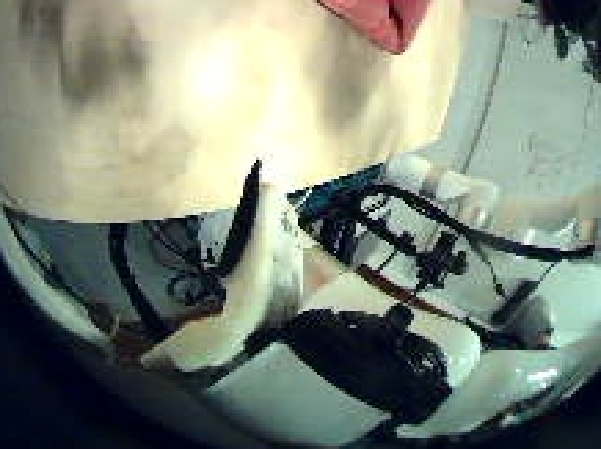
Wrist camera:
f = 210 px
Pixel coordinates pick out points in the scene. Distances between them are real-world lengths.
Prompt: I'd like to know the distance between pixel (x=208, y=53) and pixel (x=252, y=61).
Response: 3.9cm

Prompt: I'd like to know the distance between pixel (x=213, y=158) and pixel (x=447, y=53).
Response: 67.8cm

Prompt: Could you check which is nearer to the camera, pixel (x=282, y=50) or pixel (x=213, y=158)?
Response: pixel (x=282, y=50)

Prompt: what's the real distance pixel (x=282, y=50) to pixel (x=527, y=59)
Response: 138.3cm

Prompt: At what distance from the camera does pixel (x=208, y=53) appear?
Response: 11.3cm

Prompt: Out of pixel (x=527, y=59) and pixel (x=252, y=61), which one is the farther away?
Response: pixel (x=527, y=59)

Prompt: Please tell me the depth of pixel (x=447, y=53) as seen from the camera.
Response: 36.9cm

